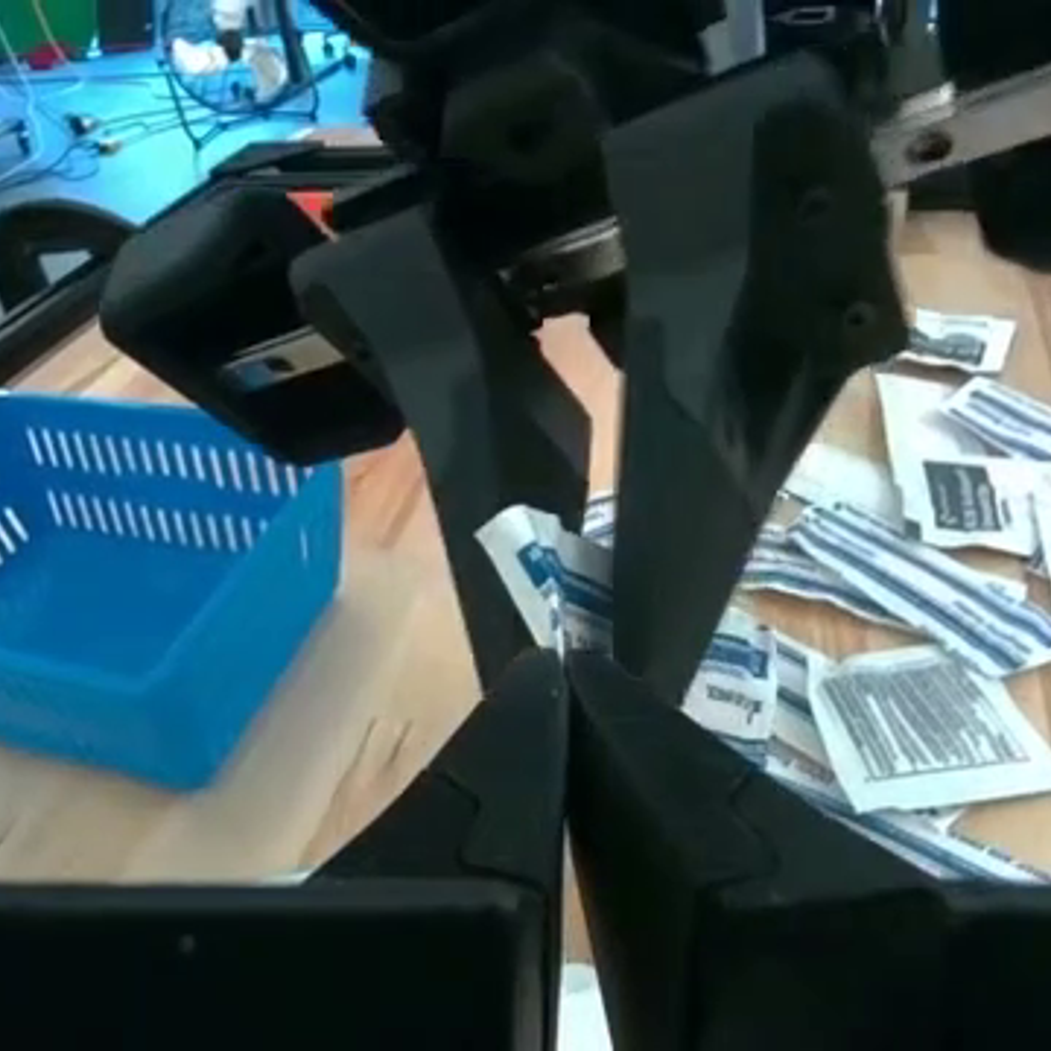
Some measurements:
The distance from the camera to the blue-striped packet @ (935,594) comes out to 28.0 cm.
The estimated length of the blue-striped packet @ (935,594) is 8.5 cm.
